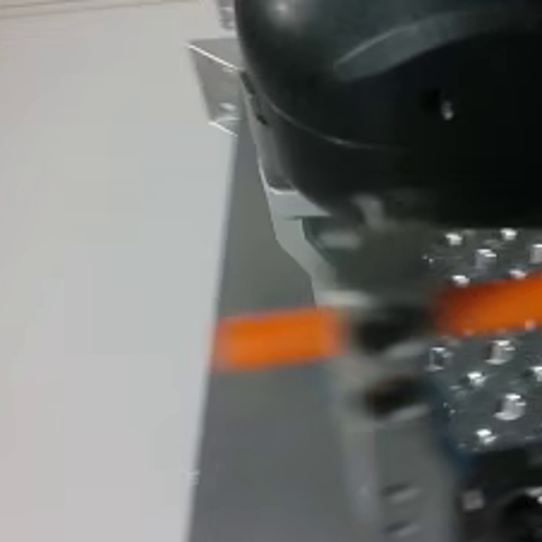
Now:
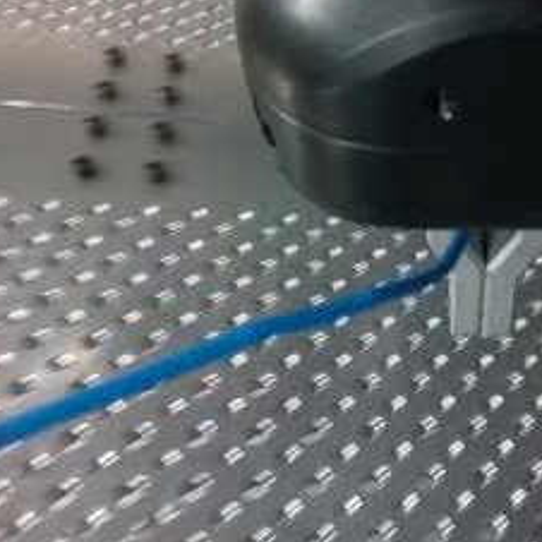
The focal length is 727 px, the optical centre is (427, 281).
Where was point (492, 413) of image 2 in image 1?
out of view
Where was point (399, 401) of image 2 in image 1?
out of view
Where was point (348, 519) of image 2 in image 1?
out of view
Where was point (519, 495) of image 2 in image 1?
out of view
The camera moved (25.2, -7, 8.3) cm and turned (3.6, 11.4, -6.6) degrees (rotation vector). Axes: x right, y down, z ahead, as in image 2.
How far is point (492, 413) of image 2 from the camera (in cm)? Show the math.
Same point in image 1: out of view, so can't triangulate
Depth ≈ 28.6 cm
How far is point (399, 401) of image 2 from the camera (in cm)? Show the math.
Same point in image 1: out of view, so can't triangulate
Depth ≈ 28.0 cm
